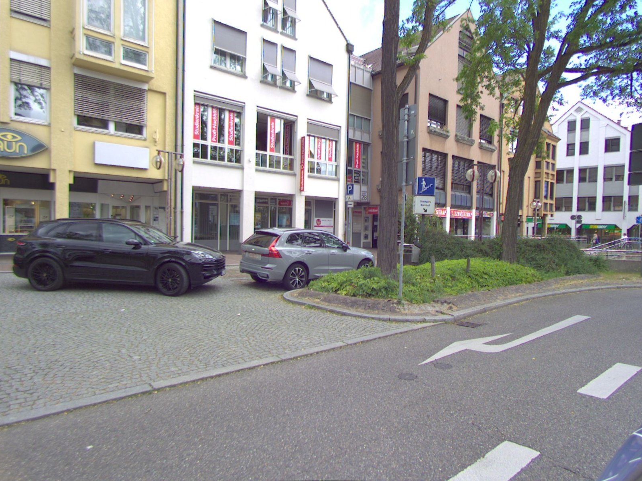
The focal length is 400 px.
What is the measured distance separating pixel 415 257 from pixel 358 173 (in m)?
11.0

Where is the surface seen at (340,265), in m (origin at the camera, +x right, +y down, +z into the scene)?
(0.58, 0.73, 12.03)

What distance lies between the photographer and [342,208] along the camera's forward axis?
23302 mm

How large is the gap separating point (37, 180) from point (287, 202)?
37.4 feet

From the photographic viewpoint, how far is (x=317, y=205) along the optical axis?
2538 cm

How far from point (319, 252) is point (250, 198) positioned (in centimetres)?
893

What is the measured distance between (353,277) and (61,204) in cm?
1167

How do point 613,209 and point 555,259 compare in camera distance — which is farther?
point 613,209

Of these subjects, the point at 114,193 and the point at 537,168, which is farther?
the point at 537,168

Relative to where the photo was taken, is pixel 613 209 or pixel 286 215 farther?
pixel 613 209

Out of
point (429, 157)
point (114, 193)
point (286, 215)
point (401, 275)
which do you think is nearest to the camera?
point (401, 275)

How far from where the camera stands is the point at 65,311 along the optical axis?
767 centimetres

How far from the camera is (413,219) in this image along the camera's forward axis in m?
20.8

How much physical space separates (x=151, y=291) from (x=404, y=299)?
19.9 feet

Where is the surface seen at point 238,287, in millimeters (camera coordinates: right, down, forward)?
(-2252, 1231, 10885)

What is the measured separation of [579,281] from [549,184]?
26.4m

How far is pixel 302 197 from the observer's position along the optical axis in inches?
844

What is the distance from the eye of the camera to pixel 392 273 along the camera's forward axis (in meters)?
8.48

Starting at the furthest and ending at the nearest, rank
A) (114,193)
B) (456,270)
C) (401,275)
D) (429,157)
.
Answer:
(429,157) > (114,193) > (456,270) > (401,275)

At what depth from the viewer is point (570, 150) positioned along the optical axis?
48373 mm

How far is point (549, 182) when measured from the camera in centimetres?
3483

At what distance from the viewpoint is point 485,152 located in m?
28.7

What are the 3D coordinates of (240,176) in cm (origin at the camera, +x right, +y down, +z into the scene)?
(-385, -295, 1909)
